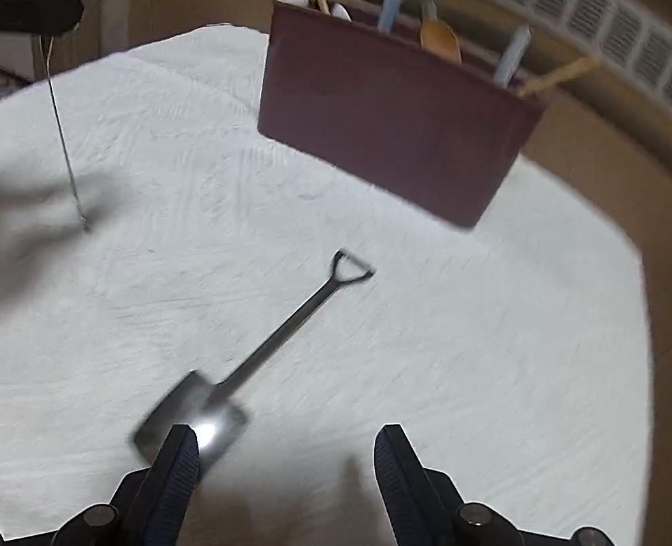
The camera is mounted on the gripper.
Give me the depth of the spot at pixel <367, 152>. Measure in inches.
11.0 inches
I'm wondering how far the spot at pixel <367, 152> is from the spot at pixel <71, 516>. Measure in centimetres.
26.5 centimetres
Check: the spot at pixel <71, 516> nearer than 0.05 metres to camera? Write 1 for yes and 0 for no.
0
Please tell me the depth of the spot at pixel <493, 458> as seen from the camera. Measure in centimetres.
17.1 centimetres
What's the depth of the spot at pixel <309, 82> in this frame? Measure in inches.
10.4 inches
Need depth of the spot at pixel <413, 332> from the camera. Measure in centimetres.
20.9 centimetres
